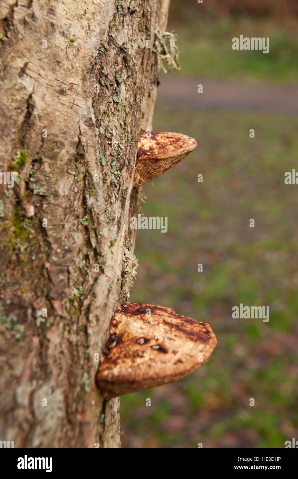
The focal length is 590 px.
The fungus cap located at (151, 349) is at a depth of 537 mm.
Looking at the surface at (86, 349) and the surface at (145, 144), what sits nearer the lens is the surface at (86, 349).
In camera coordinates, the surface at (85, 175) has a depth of 539 mm.
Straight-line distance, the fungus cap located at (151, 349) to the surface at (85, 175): 170 mm.
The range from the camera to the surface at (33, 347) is 501 mm.
